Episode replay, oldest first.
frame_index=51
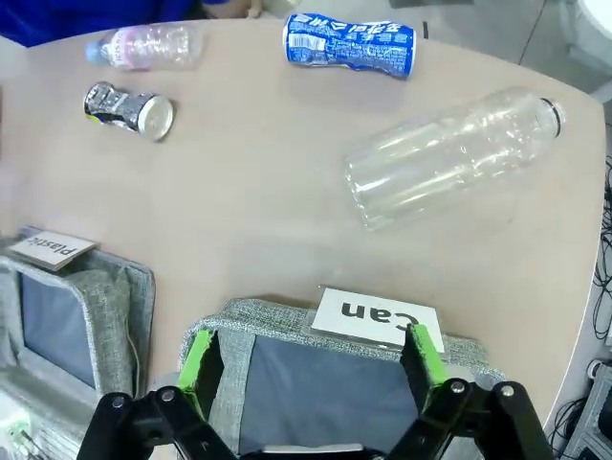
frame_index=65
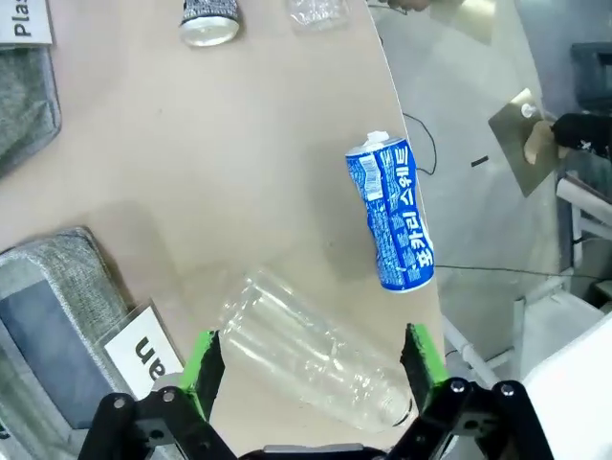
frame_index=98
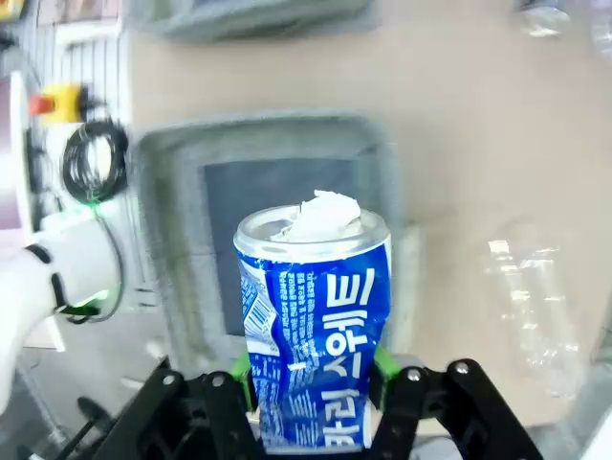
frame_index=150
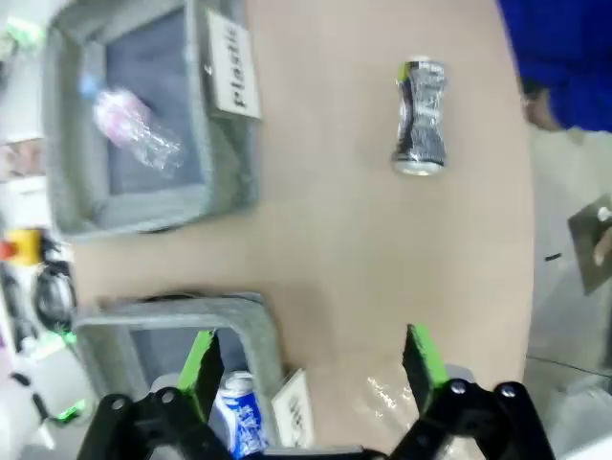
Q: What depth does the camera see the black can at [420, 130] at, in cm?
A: It's about 29.9 centimetres away.
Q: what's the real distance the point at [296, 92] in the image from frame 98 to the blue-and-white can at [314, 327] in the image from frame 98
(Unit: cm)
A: Close to 27.1 centimetres.
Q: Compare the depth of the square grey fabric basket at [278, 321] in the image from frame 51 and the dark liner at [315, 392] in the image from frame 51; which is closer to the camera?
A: The square grey fabric basket, it seems.
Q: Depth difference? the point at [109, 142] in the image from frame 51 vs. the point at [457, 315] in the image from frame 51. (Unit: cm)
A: My estimate is 6.2 centimetres.
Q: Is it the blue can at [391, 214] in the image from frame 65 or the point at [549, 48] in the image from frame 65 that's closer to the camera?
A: the blue can at [391, 214] in the image from frame 65
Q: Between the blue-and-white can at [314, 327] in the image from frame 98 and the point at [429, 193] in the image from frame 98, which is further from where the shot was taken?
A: That would be the point at [429, 193] in the image from frame 98.
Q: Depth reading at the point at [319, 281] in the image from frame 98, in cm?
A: Its depth is about 9.8 centimetres.
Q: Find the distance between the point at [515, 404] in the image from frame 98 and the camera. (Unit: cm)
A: The camera is 37.1 centimetres from the point at [515, 404] in the image from frame 98.
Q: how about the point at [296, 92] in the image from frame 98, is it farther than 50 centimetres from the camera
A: no
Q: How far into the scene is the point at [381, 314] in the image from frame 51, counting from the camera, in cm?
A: Estimated at 29.0 centimetres.
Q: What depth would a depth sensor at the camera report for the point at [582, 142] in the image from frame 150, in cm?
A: Close to 107.4 centimetres.
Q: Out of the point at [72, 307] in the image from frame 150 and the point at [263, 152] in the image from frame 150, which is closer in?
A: Pretty sure it's the point at [263, 152] in the image from frame 150.
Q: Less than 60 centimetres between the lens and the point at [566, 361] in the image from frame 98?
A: yes
